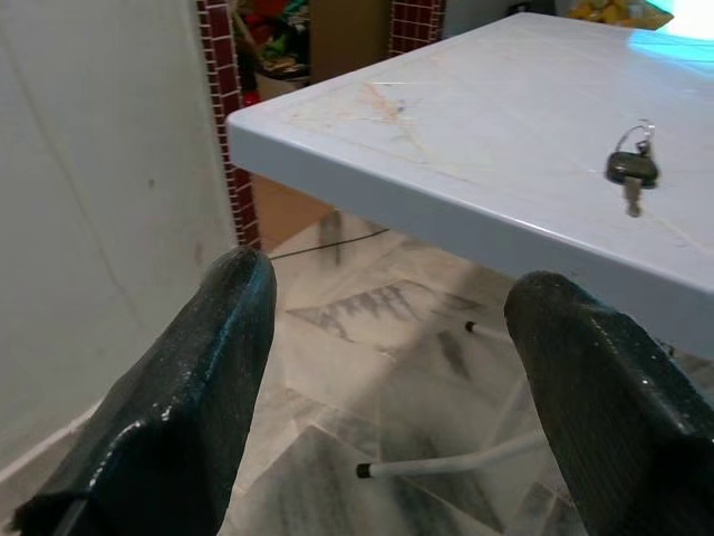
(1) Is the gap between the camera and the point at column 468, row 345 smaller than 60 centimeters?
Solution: No.
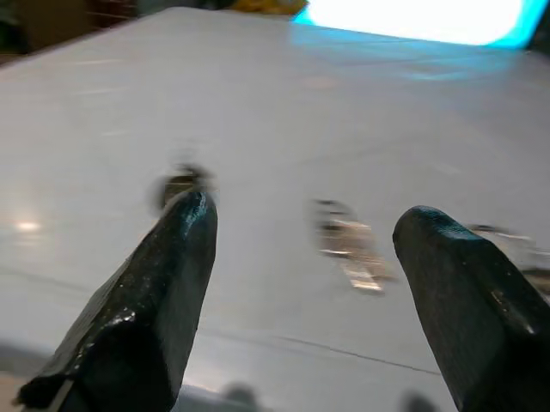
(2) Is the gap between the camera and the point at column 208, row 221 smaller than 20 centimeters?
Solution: Yes.
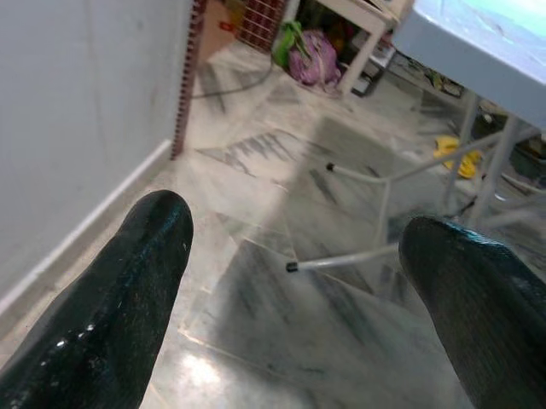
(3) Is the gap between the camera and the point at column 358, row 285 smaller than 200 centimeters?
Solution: Yes.
